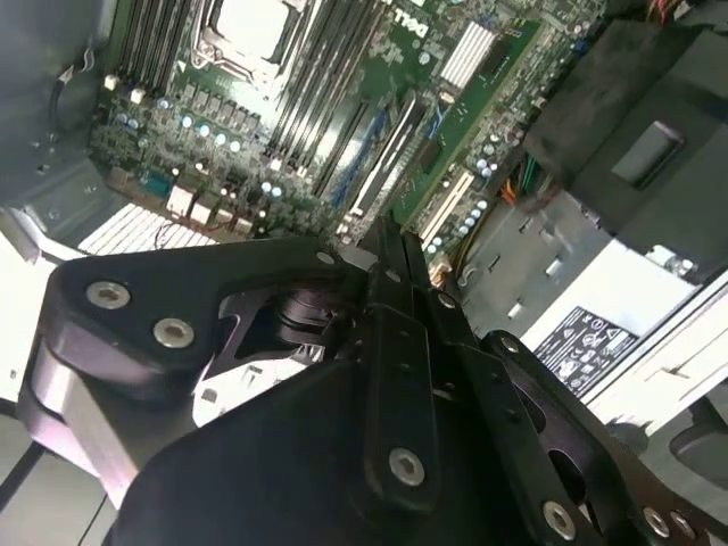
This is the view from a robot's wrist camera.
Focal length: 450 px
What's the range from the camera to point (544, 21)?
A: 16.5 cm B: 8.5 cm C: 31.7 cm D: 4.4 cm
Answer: C
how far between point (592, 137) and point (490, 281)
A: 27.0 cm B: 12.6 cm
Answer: B
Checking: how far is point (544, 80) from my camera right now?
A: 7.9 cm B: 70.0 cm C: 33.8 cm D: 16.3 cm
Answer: C
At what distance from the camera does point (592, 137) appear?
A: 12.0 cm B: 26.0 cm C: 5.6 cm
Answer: B
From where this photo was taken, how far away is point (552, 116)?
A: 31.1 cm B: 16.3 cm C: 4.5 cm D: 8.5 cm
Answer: A
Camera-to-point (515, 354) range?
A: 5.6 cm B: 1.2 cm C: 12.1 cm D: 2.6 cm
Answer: C
